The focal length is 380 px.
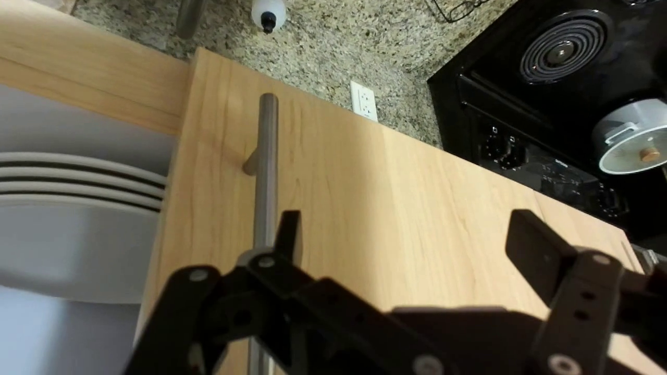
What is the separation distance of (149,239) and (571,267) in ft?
0.849

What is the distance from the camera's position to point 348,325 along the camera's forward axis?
0.272ft

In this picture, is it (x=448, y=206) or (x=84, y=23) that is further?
(x=448, y=206)

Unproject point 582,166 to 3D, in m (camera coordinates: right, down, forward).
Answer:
(0.772, -0.067, 1.195)

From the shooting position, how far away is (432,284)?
0.278 m

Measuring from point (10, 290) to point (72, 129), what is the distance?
0.779 feet

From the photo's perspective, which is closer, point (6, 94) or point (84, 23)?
point (6, 94)

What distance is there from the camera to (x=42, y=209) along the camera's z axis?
9.14 inches

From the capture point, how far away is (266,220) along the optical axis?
0.179m

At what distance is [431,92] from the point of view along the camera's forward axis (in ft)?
3.472

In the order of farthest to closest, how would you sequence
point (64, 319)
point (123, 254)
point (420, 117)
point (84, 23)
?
point (420, 117) > point (64, 319) > point (123, 254) > point (84, 23)

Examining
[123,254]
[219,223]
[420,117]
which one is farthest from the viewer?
[420,117]

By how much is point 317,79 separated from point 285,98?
54.9 cm

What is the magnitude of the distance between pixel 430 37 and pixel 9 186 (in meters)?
0.927

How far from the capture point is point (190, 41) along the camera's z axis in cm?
63.4

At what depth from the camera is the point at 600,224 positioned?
21.21 inches

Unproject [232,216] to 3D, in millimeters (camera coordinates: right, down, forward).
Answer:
(-56, 15, 206)

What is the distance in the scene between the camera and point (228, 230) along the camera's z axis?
201 mm

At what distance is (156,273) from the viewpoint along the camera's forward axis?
0.566 feet

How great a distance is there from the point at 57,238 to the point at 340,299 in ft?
0.865

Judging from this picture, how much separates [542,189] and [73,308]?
1039mm

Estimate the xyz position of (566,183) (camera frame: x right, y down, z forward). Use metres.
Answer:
(0.664, -0.013, 1.103)

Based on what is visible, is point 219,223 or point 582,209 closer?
point 219,223
